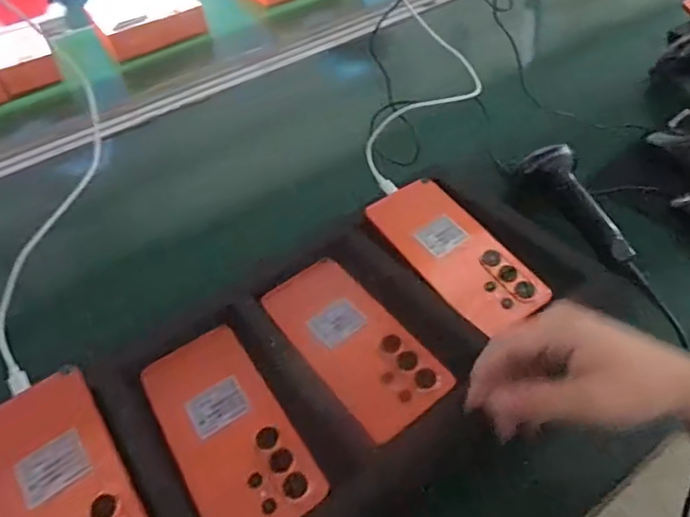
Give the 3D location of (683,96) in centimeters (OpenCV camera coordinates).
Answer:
(49.5, -23.6, 80.5)

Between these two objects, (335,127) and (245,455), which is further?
(335,127)

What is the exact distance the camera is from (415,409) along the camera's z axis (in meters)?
0.44

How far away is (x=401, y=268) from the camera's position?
0.52m

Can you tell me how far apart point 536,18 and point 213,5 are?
3.846ft

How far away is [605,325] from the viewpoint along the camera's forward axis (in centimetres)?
36.8

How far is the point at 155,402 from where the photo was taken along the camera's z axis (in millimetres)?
459

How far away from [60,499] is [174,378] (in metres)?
0.10

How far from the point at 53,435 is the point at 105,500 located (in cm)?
6.6

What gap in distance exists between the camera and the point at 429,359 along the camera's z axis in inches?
17.99

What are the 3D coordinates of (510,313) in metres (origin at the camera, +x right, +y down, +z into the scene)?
(0.134, 0.043, 0.476)

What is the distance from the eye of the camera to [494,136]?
2.447 ft

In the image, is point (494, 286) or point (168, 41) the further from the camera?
point (168, 41)

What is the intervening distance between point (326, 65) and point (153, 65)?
38.2cm

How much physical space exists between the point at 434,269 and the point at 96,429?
284 millimetres

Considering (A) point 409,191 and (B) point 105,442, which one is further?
(A) point 409,191

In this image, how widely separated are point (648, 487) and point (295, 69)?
0.98 metres

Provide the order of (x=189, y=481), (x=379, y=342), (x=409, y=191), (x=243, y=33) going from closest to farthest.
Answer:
1. (x=189, y=481)
2. (x=379, y=342)
3. (x=409, y=191)
4. (x=243, y=33)

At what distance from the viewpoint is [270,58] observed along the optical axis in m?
1.05

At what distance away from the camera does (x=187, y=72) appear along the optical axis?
47.55 inches

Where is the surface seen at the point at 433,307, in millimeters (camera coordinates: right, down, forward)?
(74, 39, 488)

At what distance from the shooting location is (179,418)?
1.474ft

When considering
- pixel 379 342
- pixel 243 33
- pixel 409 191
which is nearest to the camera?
pixel 379 342
